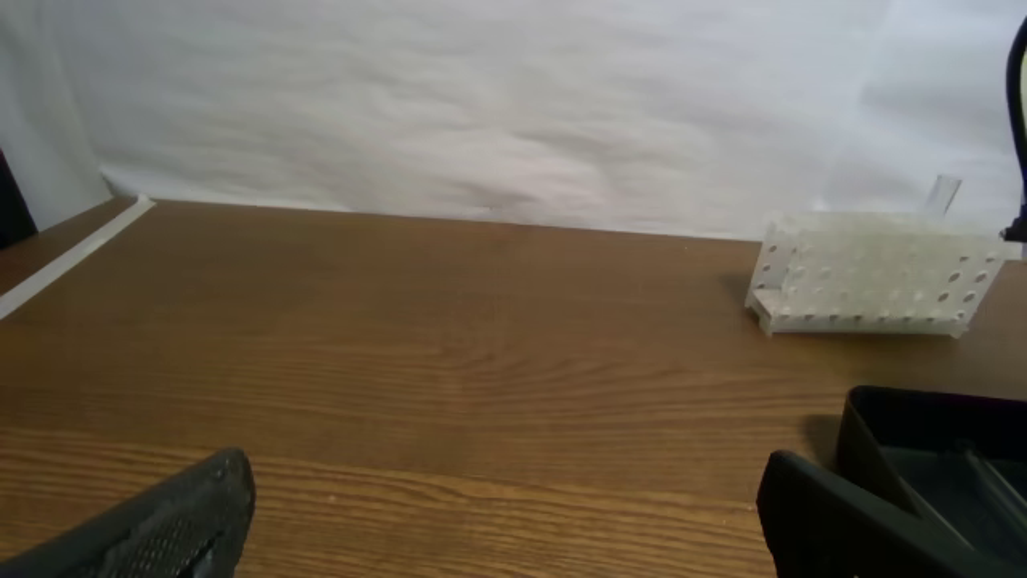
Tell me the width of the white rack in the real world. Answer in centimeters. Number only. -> 10.0
